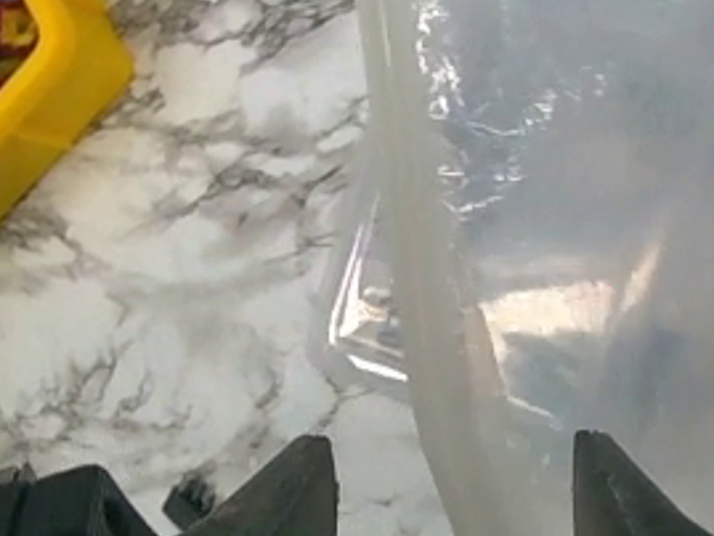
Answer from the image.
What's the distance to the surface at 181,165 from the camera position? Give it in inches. It's 20.6 in away.
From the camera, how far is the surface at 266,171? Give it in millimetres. That's 494 mm.
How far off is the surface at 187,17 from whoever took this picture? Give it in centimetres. 53.1 cm from the camera.
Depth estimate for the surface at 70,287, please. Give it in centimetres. 56.0 cm, roughly.
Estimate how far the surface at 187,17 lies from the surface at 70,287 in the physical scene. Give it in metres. Close to 0.151 m.
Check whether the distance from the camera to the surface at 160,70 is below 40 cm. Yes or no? no
